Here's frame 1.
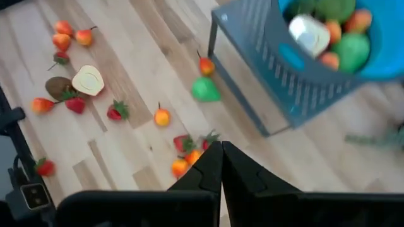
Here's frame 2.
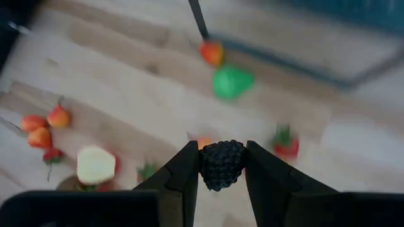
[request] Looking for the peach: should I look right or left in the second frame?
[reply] left
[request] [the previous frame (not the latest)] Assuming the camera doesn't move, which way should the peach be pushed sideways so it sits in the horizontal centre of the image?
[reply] left
